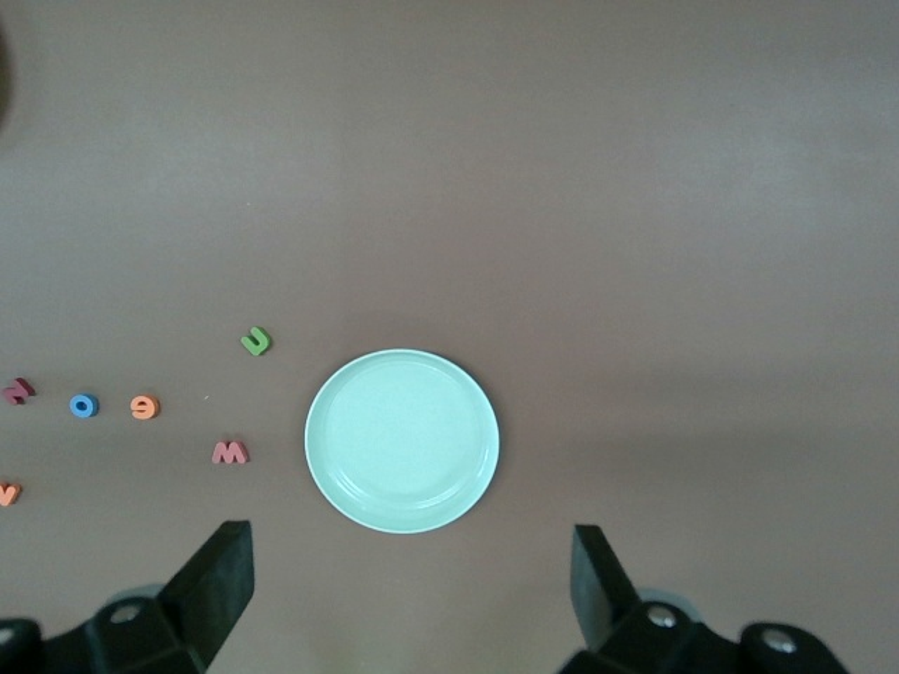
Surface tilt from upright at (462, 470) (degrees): 70
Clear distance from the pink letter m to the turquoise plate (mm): 71
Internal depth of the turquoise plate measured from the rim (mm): 18
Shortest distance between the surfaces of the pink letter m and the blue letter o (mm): 127
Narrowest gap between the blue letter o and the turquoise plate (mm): 226
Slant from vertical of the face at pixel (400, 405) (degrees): 88
